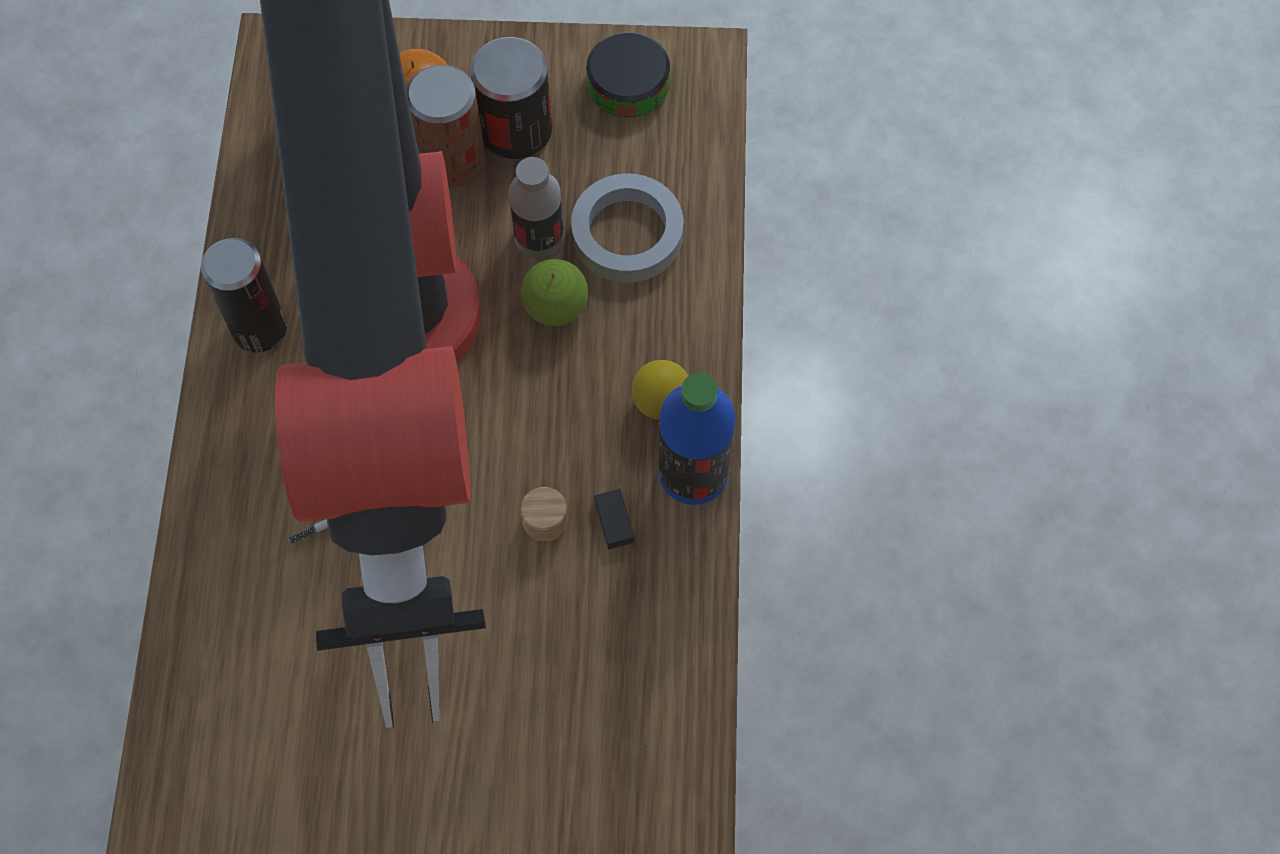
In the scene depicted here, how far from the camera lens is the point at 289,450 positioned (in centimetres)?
108.7

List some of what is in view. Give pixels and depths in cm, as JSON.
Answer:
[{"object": "bottle", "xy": [536, 209], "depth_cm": 159.7}, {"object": "bolt", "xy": [309, 531], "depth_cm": 155.2}]

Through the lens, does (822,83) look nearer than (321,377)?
No

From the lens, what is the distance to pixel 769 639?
2.265 m

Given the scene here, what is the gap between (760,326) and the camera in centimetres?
245.2

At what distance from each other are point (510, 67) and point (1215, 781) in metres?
1.298

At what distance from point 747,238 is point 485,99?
0.929m

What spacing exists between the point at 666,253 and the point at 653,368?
141 millimetres

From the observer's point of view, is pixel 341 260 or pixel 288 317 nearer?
pixel 341 260

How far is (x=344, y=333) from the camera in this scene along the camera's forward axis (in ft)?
3.625

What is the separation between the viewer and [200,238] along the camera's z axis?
251.1cm

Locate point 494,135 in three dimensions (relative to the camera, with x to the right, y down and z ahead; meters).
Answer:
(-0.144, -0.288, 1.686)

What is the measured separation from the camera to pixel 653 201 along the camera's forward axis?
1.685 meters

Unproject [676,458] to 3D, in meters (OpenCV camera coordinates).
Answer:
(0.032, 0.027, 1.485)

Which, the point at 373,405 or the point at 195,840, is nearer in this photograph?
the point at 373,405

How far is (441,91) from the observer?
5.280 ft

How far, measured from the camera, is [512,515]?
1.568m

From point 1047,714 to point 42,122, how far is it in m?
1.703
